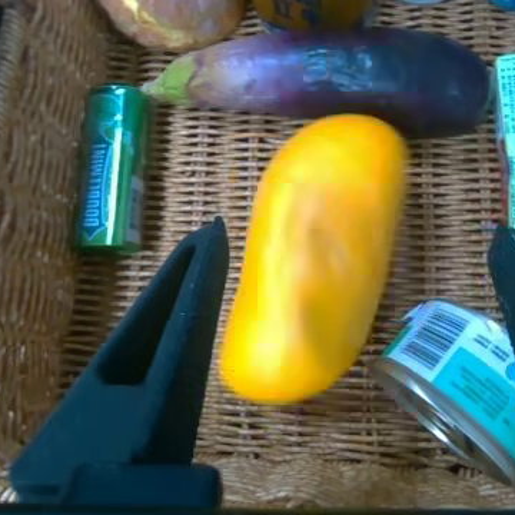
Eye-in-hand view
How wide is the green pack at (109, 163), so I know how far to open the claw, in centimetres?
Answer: 2.9 centimetres
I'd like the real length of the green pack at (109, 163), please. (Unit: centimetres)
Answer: 8.5 centimetres
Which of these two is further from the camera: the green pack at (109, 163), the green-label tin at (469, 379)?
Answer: the green pack
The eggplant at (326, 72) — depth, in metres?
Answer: 0.207 metres
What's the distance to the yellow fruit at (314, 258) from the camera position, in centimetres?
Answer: 16.8 centimetres
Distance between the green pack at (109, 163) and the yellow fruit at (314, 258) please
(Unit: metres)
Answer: 0.124 metres
